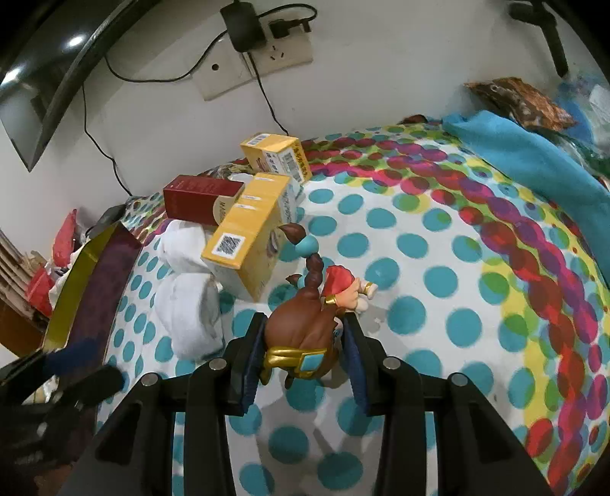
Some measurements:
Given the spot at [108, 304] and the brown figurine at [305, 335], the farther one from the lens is the spot at [108, 304].
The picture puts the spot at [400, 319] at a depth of 129 millimeters.
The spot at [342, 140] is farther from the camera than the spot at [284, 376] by 157 millimeters.
